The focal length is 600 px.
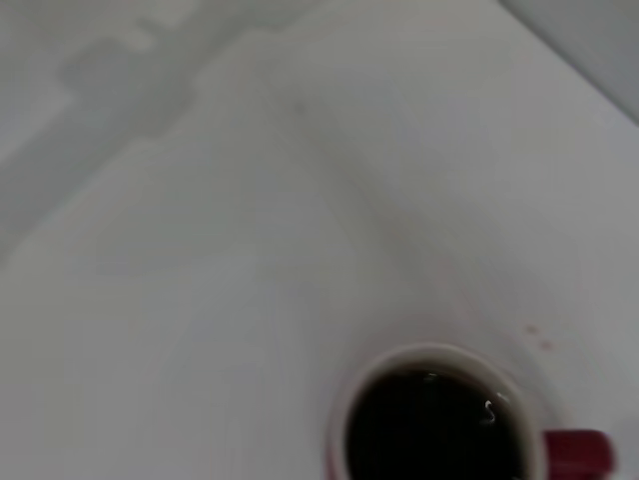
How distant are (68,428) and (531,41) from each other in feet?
1.230

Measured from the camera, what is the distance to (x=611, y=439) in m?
0.301

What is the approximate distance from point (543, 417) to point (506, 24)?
27.0 centimetres

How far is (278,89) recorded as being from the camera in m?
0.411

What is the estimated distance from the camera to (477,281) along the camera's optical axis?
13.45 inches

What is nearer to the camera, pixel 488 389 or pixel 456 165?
pixel 488 389

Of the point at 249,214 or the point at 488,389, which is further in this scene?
the point at 249,214

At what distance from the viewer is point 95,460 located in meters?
0.308

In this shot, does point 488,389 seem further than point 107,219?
No

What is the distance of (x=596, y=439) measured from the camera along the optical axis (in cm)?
24.1

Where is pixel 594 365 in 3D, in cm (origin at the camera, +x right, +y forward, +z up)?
(14.0, 31.8, -6.5)

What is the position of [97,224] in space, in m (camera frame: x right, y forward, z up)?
(-0.139, 0.370, 0.010)

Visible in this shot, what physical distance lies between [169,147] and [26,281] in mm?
117

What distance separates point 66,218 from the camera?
14.67 inches

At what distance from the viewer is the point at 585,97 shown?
0.395 metres

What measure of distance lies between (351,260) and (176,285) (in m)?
0.102

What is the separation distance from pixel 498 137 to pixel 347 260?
128mm

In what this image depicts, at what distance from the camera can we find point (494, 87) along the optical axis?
1.322 feet

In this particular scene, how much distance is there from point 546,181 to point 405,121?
0.312 feet

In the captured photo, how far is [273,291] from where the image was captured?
1.131 feet

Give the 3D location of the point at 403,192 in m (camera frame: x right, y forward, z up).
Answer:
(0.048, 0.370, 0.030)
